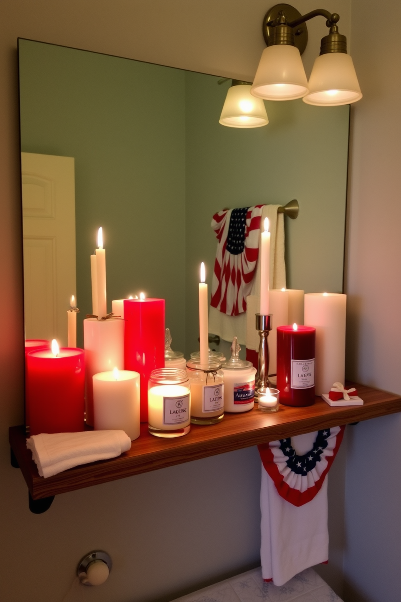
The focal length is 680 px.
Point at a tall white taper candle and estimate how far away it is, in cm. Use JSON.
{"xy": [202, 318], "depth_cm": 121.0}
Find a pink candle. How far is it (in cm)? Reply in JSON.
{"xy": [144, 341], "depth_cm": 119.5}
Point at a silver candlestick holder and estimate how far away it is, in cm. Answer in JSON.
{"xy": [263, 350], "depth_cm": 134.5}
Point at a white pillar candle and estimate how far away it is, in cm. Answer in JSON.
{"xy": [102, 352], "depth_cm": 115.7}
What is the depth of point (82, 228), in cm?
120.0
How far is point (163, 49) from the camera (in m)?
1.269
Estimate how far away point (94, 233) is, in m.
1.215
